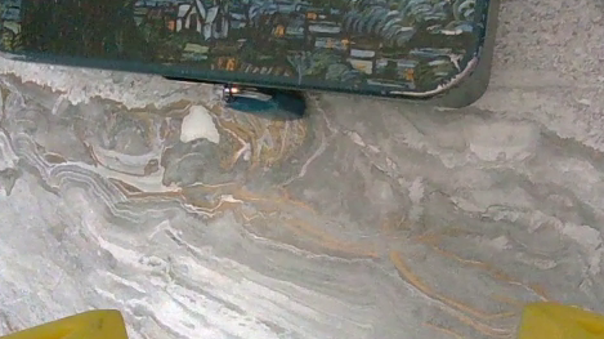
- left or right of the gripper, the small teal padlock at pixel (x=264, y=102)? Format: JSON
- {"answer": "left"}
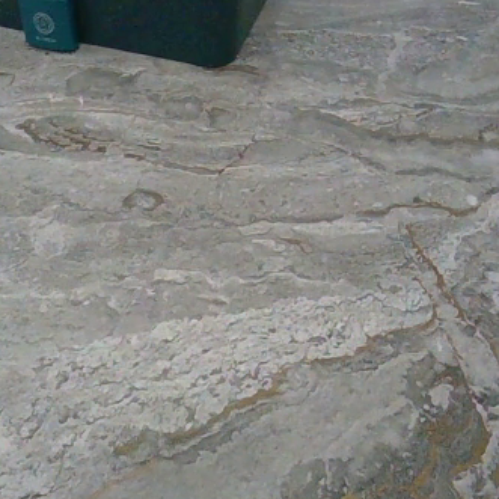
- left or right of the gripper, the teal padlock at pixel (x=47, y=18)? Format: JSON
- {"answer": "left"}
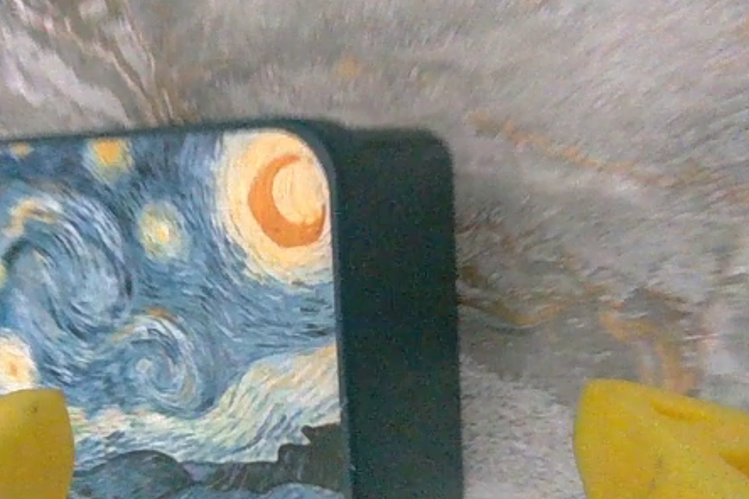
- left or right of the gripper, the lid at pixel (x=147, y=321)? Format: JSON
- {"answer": "left"}
